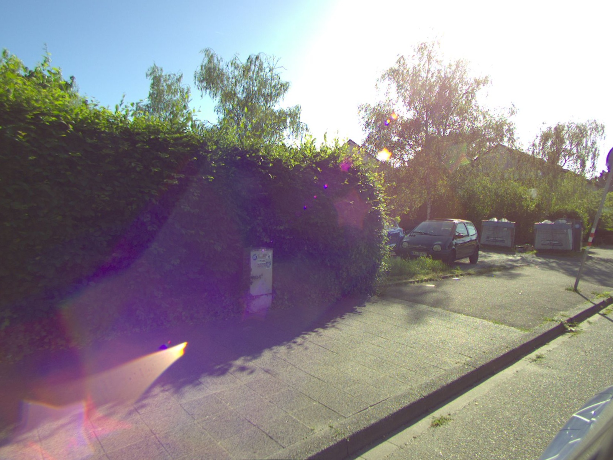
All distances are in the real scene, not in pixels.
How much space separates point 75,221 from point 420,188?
22.6 metres

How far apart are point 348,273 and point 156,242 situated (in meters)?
3.53

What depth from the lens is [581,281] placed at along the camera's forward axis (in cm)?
1002

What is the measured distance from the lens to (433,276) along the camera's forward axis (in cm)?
935

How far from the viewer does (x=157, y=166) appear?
175 inches

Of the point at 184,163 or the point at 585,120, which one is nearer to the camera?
the point at 184,163

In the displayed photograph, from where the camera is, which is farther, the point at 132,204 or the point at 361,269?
the point at 361,269

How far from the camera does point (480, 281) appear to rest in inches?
358

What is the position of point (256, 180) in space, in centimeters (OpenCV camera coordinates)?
(-72, -68, 543)

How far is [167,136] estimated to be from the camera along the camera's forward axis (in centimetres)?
460

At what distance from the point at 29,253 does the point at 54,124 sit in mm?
1339

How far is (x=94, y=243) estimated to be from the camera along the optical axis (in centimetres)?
471

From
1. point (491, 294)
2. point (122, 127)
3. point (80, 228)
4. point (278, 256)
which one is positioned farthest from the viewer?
point (491, 294)

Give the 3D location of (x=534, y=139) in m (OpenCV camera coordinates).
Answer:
(14.22, -5.47, 24.89)

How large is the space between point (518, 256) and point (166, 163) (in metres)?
15.2

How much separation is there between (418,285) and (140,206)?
5934 millimetres

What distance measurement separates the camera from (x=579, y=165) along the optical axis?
75.0ft

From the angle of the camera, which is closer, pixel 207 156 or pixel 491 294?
pixel 207 156

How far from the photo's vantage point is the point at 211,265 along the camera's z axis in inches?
204

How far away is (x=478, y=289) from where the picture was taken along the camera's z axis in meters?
8.09

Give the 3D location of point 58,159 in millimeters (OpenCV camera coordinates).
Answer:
(-2577, -705, 3768)

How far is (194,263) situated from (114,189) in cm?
142

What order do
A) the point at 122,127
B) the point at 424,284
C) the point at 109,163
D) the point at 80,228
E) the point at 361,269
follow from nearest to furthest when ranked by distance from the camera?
the point at 80,228
the point at 109,163
the point at 122,127
the point at 361,269
the point at 424,284
